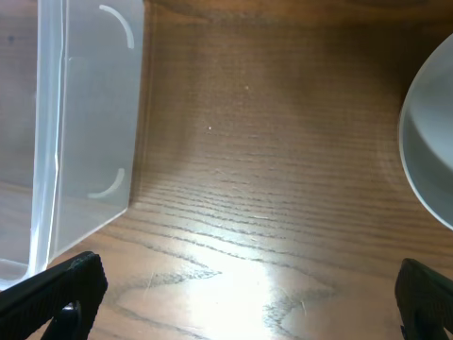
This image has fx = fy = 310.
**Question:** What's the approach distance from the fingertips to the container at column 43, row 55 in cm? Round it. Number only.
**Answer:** 8

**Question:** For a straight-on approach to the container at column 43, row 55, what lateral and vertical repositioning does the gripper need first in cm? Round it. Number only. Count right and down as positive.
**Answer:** [-10, -6]

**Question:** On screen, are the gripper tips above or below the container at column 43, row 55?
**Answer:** below

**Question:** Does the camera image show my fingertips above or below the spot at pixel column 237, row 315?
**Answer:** above

